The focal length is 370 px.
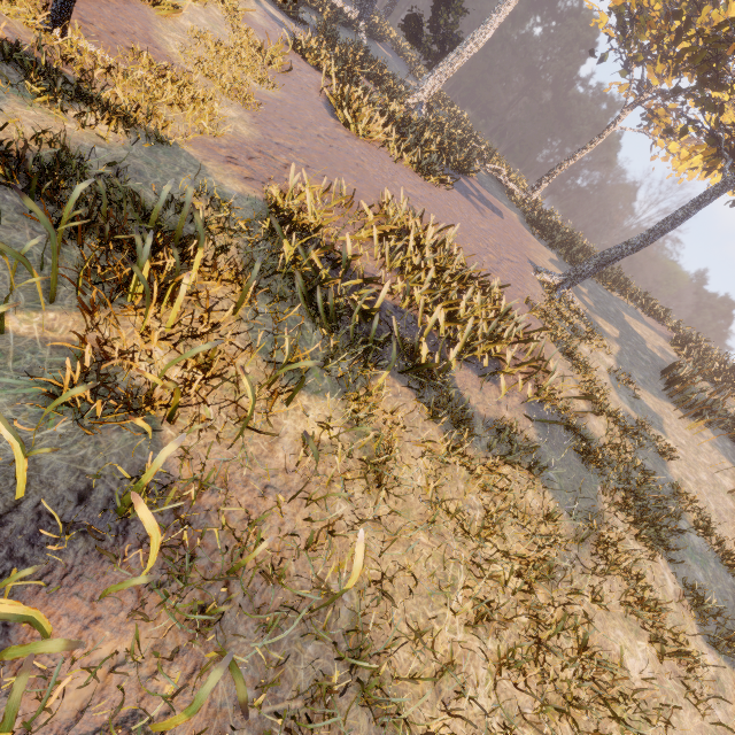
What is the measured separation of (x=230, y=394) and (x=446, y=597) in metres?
3.18

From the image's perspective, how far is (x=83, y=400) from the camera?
3154 mm

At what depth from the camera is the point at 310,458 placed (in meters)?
3.95

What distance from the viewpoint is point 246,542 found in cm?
313

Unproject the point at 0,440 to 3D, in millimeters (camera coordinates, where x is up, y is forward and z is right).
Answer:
(-538, 2711, -2707)

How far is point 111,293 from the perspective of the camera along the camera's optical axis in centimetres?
371

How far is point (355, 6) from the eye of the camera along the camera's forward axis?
3178cm

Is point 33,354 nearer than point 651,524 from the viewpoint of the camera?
Yes

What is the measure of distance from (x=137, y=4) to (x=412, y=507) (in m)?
14.3

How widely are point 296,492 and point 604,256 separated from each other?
17111mm

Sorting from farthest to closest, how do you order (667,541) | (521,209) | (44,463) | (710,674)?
(521,209)
(667,541)
(710,674)
(44,463)

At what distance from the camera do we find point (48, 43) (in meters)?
6.39

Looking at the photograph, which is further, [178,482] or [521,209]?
[521,209]

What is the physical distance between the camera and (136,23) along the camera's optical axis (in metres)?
9.19

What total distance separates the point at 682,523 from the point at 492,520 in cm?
654

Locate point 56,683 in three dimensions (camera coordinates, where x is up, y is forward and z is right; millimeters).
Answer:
(-1776, 2062, -1743)

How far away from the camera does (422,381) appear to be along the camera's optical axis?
6.41m

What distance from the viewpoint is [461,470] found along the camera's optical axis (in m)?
5.54

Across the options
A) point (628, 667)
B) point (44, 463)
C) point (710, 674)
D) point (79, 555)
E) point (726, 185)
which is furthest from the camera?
point (726, 185)

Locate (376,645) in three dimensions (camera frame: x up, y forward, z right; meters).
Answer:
(-2.53, 3.34, 0.08)

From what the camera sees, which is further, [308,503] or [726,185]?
[726,185]

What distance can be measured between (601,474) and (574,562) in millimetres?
3077

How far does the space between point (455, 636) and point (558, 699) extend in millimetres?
1468
